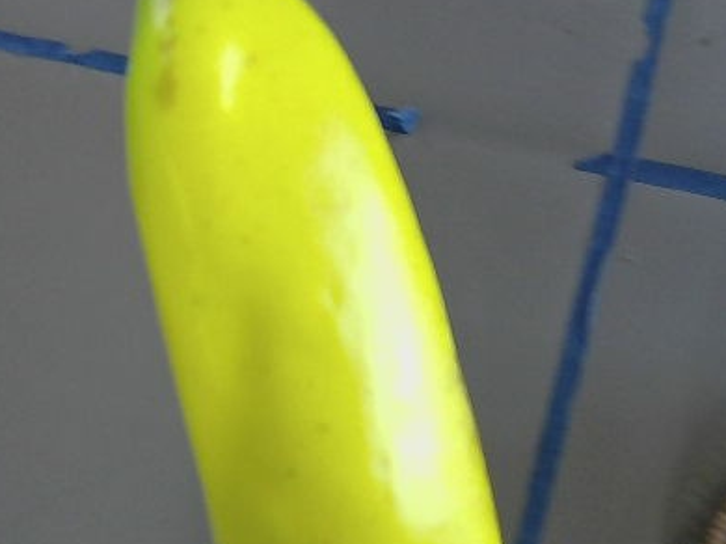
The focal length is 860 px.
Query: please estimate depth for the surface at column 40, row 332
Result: 424 millimetres.
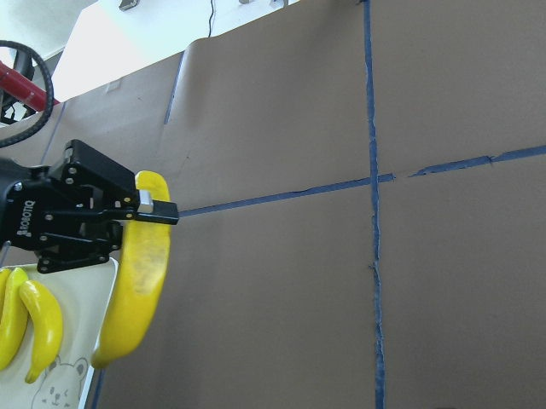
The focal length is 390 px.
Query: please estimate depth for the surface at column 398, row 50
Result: 551 millimetres.
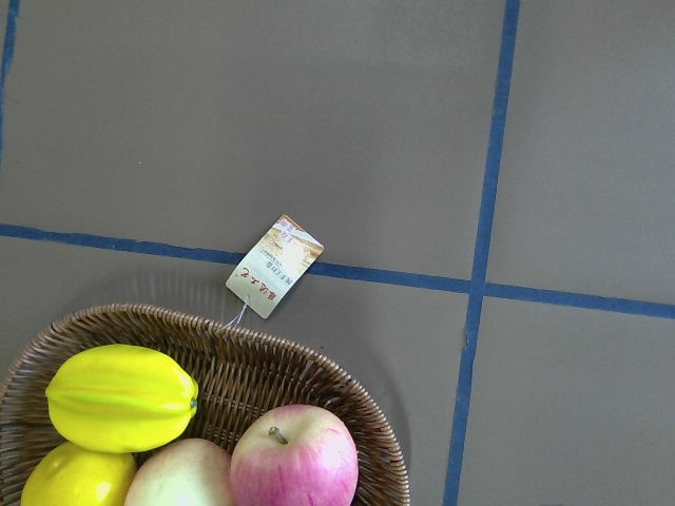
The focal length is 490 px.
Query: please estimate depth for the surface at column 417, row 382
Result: 367 millimetres.
